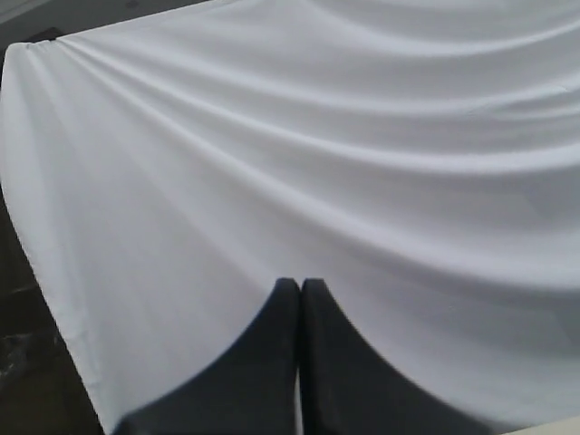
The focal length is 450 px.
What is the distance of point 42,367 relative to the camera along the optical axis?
4.928ft

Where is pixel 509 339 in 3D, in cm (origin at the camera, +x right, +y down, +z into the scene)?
(32.5, 20.9, 66.6)

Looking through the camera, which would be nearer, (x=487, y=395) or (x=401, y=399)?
(x=401, y=399)

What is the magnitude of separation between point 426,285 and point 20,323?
4.552 feet

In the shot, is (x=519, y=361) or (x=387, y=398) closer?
(x=387, y=398)

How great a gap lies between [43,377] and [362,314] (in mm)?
1312

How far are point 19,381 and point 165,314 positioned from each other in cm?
109.4

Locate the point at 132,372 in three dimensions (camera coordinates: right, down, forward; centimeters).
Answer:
(-29.0, 32.4, 83.4)

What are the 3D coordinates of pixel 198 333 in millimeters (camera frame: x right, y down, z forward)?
(-157, 234, 777)

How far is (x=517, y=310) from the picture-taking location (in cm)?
65.5

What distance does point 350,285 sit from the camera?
2.247 feet

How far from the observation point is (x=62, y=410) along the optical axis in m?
1.529

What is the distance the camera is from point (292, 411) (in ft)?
0.199

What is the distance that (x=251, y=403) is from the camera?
0.200ft

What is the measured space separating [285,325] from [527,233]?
634 millimetres

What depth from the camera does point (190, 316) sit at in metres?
0.770

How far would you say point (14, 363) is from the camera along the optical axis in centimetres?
150.8

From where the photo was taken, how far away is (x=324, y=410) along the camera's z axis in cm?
6.1

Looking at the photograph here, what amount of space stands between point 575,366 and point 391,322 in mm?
269

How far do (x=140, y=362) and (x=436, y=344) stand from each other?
1.711ft

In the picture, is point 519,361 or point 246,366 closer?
point 246,366
